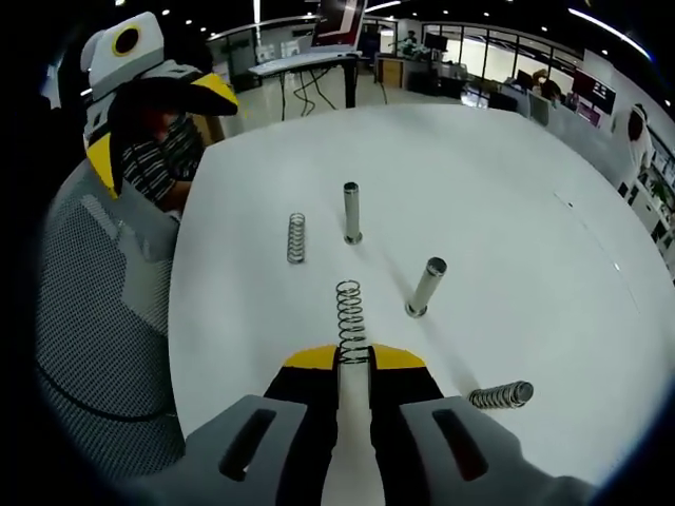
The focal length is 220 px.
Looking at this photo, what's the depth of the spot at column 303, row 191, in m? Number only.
0.267
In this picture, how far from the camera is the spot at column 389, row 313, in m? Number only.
0.164
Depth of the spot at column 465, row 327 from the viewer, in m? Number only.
0.150
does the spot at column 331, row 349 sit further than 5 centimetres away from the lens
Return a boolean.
true
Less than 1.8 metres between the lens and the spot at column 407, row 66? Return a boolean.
false
